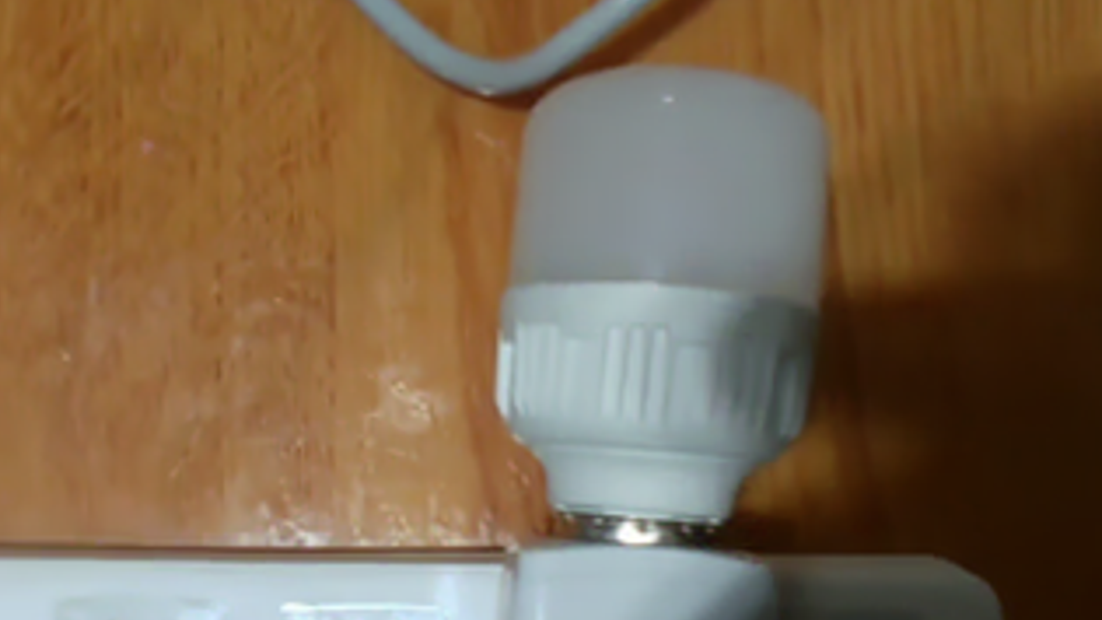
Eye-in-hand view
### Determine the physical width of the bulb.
4.5 centimetres.

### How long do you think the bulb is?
6.5 centimetres.

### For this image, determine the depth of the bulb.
22.8 centimetres.

